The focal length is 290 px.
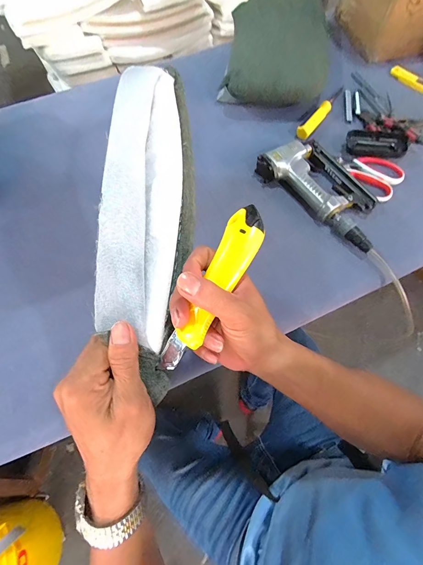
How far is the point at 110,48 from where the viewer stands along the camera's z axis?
1078 millimetres

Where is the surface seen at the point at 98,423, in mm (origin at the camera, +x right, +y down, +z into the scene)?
(-81, 101, 208)

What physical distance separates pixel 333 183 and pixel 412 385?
1.003m

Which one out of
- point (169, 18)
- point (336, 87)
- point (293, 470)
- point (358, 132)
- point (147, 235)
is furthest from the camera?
point (169, 18)

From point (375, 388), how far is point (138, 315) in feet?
0.845

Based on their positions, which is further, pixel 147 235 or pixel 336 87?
pixel 336 87

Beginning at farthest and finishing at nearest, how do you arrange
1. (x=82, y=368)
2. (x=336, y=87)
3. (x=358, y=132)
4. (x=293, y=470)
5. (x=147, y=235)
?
(x=336, y=87) → (x=358, y=132) → (x=293, y=470) → (x=147, y=235) → (x=82, y=368)

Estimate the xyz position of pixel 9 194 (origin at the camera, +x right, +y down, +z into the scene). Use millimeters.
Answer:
(-395, -172, 564)

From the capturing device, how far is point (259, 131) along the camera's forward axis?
2.073 ft

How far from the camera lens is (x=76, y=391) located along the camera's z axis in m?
0.210

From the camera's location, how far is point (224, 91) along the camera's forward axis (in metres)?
0.665

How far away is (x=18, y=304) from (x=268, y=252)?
1.368 ft

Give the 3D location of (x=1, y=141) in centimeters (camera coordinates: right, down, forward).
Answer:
(-47.0, -31.5, 64.7)

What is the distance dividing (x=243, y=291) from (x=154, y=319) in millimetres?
83

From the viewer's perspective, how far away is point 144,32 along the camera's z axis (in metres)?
1.083

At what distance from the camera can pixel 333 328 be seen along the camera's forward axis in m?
1.182

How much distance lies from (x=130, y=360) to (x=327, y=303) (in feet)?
1.142

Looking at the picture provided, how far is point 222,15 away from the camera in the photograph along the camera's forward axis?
1161mm

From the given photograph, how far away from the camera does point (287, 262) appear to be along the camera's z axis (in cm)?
48.8

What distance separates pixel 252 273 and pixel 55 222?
1.192 ft

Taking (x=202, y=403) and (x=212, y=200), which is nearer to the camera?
(x=212, y=200)

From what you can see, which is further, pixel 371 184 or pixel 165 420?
pixel 165 420

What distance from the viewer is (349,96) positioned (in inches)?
26.03
